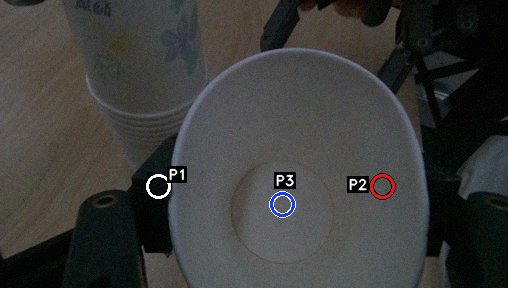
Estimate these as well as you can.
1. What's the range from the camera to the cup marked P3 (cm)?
Roughly 11.6 cm.
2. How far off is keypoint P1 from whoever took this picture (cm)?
Roughly 6.7 cm from the viewpoint.
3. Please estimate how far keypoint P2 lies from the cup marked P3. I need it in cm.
Roughly 4.7 cm in a straight line.
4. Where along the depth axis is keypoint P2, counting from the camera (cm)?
8.0 cm or so.
